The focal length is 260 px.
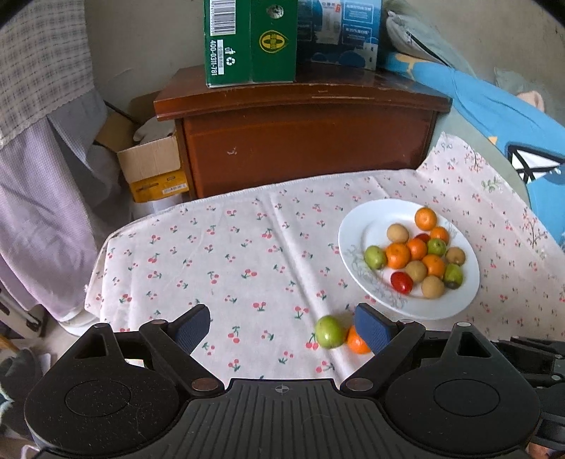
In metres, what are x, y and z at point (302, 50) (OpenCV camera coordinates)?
(0.044, -0.439, 0.481)

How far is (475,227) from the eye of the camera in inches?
14.37

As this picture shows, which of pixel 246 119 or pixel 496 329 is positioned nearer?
pixel 496 329

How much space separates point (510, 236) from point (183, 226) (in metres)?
0.511

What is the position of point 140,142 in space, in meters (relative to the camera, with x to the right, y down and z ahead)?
(-0.356, -0.253, 0.556)

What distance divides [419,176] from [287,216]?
0.954ft

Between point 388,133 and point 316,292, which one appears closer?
point 316,292

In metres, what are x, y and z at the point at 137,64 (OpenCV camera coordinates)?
(-0.395, -0.486, 0.510)

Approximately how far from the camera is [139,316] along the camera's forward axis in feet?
0.836

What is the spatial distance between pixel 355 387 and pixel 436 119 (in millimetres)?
545

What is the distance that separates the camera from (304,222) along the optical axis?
362 millimetres

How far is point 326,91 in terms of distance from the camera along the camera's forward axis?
0.315 meters

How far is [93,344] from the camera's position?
0.070m

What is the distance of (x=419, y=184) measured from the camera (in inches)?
17.43

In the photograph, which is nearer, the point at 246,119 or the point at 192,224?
the point at 246,119

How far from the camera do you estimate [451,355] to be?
2.50 inches

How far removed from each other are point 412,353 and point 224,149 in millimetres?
355

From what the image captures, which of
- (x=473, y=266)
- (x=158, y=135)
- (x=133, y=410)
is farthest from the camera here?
(x=158, y=135)

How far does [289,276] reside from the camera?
0.302m

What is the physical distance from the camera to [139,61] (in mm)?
506

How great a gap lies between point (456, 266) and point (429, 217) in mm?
88

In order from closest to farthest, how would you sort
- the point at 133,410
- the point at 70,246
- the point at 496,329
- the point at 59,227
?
the point at 133,410 → the point at 496,329 → the point at 59,227 → the point at 70,246

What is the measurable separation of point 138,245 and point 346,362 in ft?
0.989
